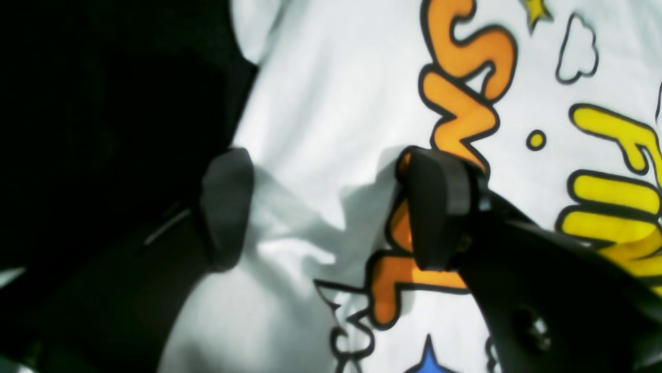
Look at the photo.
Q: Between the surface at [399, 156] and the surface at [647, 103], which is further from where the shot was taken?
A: In terms of distance to the camera, between the surface at [647, 103] and the surface at [399, 156] the larger belongs to the surface at [647, 103].
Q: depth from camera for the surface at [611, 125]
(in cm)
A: The surface at [611, 125] has a depth from the camera of 15.3 centimeters.
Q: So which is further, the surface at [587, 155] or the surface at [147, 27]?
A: Comparing the surface at [147, 27] and the surface at [587, 155], the more distant object is the surface at [587, 155].
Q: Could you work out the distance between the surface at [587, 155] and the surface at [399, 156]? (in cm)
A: Measured point to point, the surface at [587, 155] and the surface at [399, 156] are 11.3 centimeters apart.
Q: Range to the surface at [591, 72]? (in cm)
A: The camera sees the surface at [591, 72] at a depth of 15.2 centimeters.
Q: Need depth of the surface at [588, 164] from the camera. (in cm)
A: The estimated depth of the surface at [588, 164] from the camera is 14.9 centimeters.
